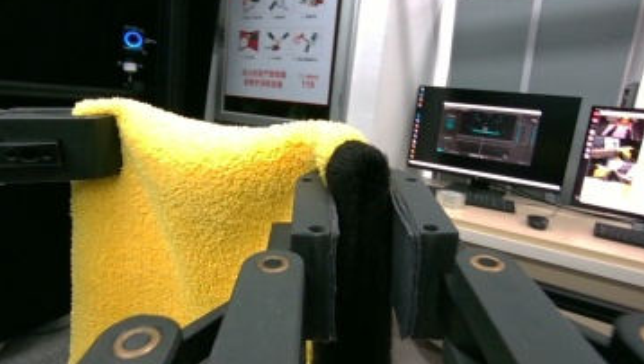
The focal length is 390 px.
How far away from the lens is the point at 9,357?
1510mm

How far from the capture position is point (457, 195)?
139.2 centimetres

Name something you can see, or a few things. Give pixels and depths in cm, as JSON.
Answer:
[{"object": "yellow towel", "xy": [184, 222], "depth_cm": 13.9}]

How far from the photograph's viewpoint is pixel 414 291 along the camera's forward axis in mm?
78

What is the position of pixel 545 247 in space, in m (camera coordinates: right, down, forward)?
(0.644, 0.189, 1.122)

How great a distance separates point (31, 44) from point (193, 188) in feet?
4.601

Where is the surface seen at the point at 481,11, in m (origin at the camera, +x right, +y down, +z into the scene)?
(0.711, -0.760, 1.729)

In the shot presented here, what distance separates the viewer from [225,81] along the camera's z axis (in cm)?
168.0

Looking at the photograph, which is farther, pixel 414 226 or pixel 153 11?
pixel 153 11

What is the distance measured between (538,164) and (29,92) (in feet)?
5.704

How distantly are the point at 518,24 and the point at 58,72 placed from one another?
69.65 inches

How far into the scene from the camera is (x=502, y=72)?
171.5cm

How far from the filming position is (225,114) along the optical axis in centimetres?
168.8

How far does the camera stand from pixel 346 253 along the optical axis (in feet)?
0.287

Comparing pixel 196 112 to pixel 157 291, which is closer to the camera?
pixel 157 291

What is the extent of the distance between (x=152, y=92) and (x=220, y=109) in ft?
1.001

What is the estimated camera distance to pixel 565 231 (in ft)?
4.054

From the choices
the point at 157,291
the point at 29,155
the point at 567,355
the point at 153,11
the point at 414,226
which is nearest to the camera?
the point at 567,355
